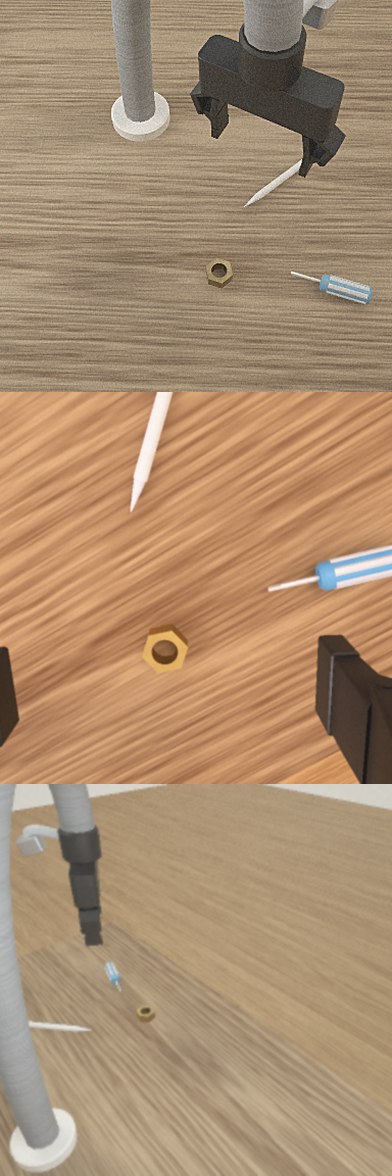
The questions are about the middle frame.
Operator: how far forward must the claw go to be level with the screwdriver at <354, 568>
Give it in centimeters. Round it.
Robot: 19 cm along the approach axis.
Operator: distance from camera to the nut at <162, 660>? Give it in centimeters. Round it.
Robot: 35 cm.
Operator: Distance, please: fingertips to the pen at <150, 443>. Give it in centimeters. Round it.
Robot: About 22 cm.
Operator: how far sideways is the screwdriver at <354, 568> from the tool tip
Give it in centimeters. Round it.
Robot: Estimate: 13 cm to the right.
